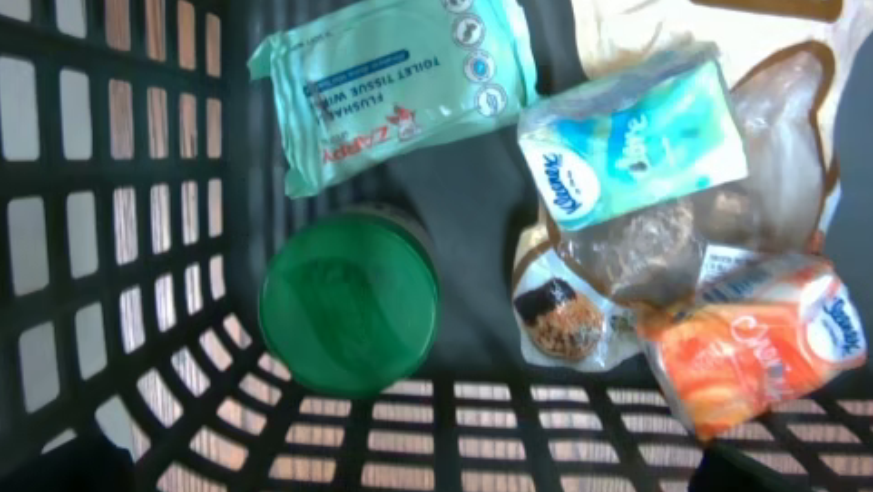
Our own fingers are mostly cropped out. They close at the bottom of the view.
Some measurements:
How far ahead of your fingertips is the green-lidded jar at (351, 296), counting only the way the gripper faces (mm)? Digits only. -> 110
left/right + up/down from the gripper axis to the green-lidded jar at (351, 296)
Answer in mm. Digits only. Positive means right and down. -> (-19, 30)
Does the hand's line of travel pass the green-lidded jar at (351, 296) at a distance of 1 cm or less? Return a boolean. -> false
